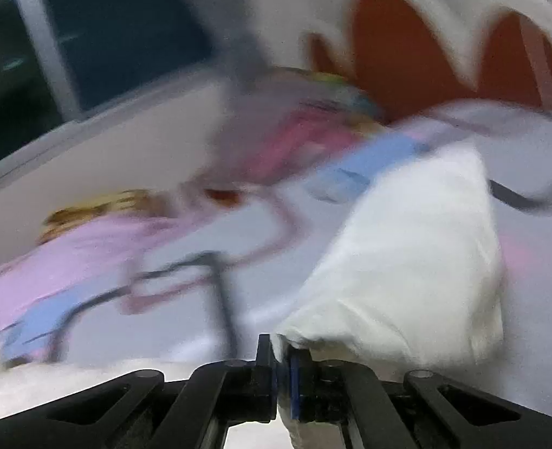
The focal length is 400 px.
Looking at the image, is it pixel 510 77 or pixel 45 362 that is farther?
pixel 510 77

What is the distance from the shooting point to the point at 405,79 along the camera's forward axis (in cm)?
121.2

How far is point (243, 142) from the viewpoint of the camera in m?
1.45

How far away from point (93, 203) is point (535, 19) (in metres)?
1.63

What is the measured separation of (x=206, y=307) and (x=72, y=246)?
55.4 centimetres

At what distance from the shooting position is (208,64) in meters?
1.82

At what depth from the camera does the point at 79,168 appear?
1754 mm

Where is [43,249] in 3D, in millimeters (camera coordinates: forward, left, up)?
(853, 559, -51)

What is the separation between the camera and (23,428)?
57 mm

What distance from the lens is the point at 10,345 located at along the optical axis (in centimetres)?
48.4

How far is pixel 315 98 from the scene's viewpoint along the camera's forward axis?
1.33 m

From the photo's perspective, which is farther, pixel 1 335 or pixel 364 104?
pixel 364 104

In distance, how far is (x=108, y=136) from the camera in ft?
5.77

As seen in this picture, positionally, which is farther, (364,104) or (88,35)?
(88,35)

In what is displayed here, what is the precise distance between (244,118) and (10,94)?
1181mm

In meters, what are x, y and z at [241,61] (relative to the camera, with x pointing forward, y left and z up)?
(1.769, 0.163, 0.761)

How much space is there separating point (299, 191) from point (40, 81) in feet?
5.47
